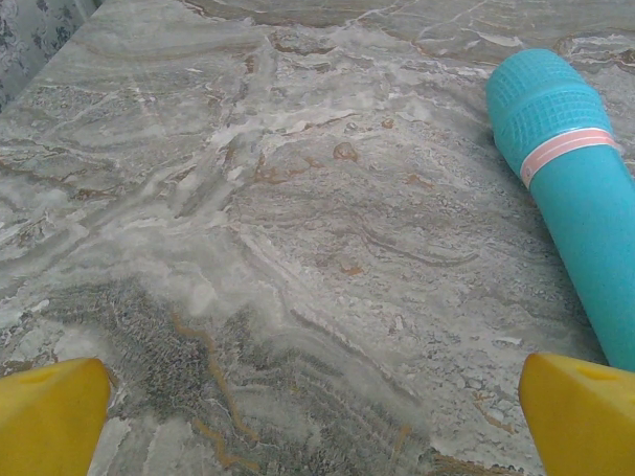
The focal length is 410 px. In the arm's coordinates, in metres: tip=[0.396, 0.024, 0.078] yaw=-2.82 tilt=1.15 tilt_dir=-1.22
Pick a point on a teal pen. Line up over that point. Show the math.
Teal pen: at (572, 183)
Spot straight below the gripper: (321, 443)
Offset right in the picture ≈ 0.101 m
Offset up in the picture ≈ 0.084 m
Picture right, in the arm's axes = (cos(yaw), sin(yaw)) = (cos(-2.82), sin(-2.82)) = (-0.949, -0.316)
Picture up, in the arm's axes = (-sin(yaw), cos(yaw)) = (0.316, -0.949)
Move = offset right · picture right + offset up · picture up = 0.101 · (-0.949, -0.316) + 0.084 · (0.316, -0.949) = (-0.069, -0.112) m
New position = tip + move = (0.396, 0.024) + (-0.069, -0.112) = (0.327, -0.088) m
Distance to move = √((-0.069)² + (-0.112)²) = 0.132 m
Lined up to begin with (within 0.02 m)? 0.132 ≥ 0.02, so no
